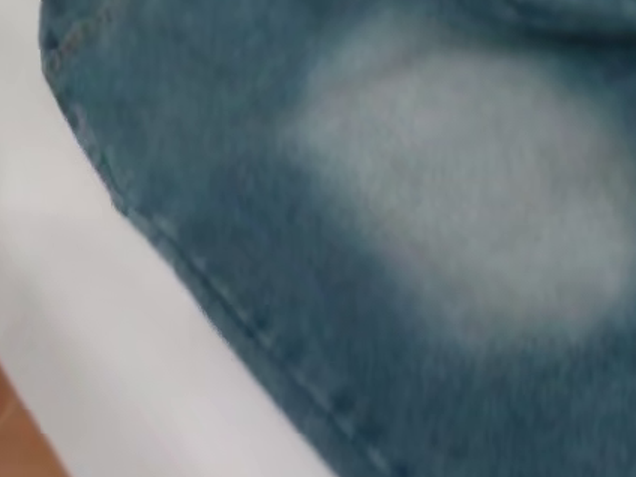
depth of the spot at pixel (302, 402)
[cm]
33 cm
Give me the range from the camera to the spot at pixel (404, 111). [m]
0.36 m
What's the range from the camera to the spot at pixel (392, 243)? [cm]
33 cm
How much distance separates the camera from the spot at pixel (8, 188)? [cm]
47 cm
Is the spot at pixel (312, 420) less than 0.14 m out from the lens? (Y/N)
N
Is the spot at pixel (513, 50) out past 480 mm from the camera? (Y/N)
N
